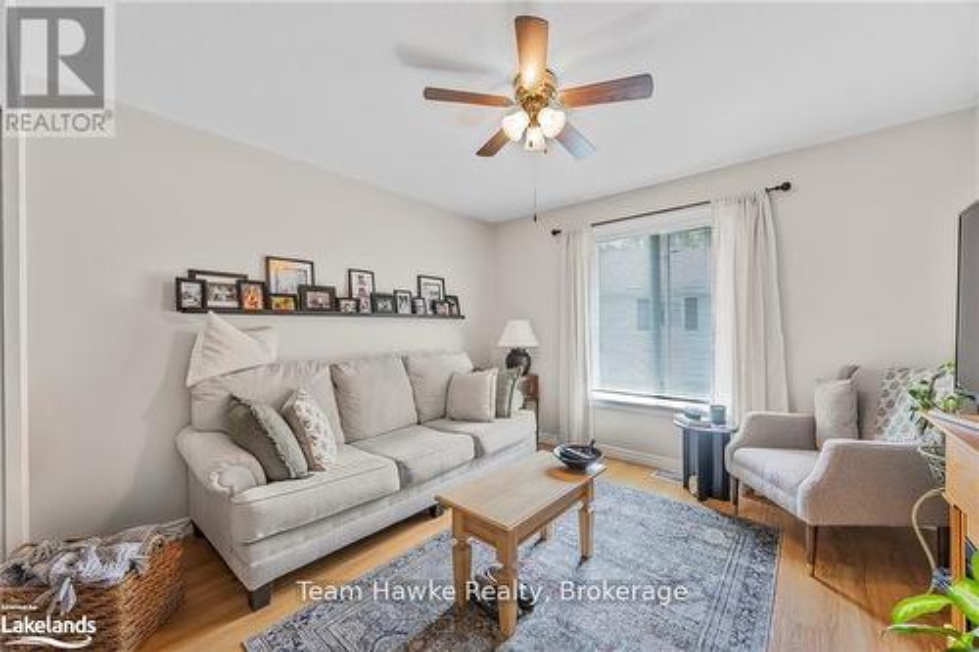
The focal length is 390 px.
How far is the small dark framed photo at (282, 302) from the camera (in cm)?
270.7
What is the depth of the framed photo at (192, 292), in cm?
232.0
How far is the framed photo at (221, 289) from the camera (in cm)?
243.8
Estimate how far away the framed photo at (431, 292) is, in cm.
377.3
